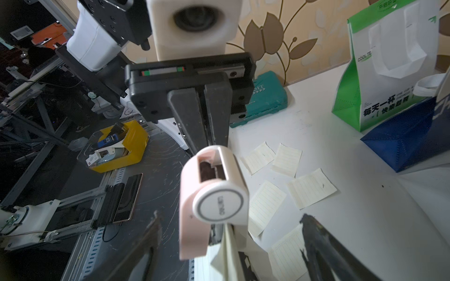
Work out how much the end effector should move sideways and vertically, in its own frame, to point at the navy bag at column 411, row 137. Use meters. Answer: 0.372 right, 0.055 down
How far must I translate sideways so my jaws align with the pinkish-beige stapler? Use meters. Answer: 0.013 left
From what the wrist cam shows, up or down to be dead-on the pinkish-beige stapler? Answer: up
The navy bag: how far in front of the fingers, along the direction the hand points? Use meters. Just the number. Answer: 0.229
